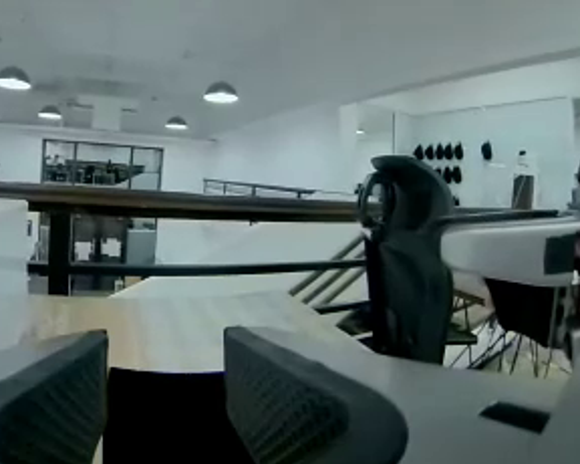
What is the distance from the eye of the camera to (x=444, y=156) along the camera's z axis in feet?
15.349

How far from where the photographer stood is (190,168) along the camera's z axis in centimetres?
718.6

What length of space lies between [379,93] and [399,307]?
331.8 centimetres

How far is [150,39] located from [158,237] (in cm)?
452.5

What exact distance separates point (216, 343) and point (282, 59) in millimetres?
4709

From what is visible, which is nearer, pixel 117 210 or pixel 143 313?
pixel 143 313

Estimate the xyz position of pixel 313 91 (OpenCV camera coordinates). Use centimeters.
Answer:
(41.9, -195.5, 423.5)

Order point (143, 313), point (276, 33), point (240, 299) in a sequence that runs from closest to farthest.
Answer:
point (143, 313) → point (240, 299) → point (276, 33)

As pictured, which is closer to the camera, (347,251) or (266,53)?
(347,251)

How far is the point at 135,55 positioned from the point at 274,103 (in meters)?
2.481

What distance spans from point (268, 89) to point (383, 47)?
226.3 centimetres

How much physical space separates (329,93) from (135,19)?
2.825 metres

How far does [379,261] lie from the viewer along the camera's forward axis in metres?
0.853

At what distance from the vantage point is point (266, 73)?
4.734 metres

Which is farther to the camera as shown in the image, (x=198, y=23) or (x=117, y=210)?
(x=198, y=23)

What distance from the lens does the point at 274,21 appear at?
140.05 inches

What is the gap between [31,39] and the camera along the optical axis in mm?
2725

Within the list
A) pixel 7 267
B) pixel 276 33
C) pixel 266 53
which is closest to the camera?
pixel 7 267

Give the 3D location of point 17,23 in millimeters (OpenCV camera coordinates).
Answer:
(-3385, -2797, 2305)

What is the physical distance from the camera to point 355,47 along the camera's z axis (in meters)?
3.430

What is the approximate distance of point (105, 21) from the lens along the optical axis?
2935 mm

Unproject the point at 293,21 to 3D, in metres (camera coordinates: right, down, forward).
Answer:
(0.225, -2.716, 3.582)

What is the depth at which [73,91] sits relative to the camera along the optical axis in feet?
14.473
